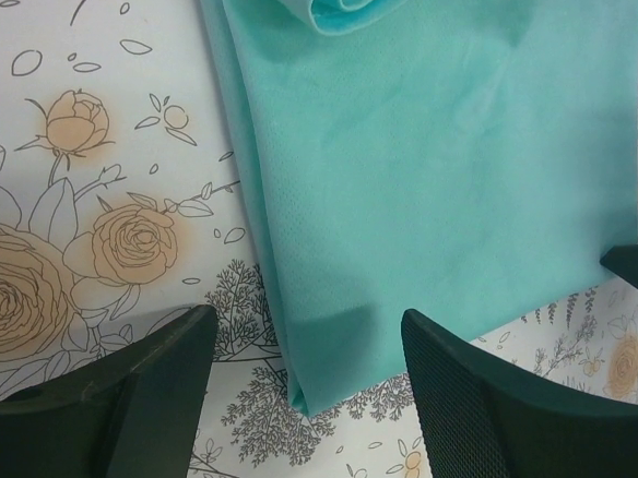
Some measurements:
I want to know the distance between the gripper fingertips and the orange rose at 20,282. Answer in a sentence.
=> The distance from the fingertips to the orange rose at 20,282 is 8.8 cm.
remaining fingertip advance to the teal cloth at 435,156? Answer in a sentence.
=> For the fingertips to be even with the teal cloth at 435,156, the arm must advance 6.8 cm.
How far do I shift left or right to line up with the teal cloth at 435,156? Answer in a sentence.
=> Lining my fingers up with the teal cloth at 435,156 takes a sideways move of 5.4 cm right.
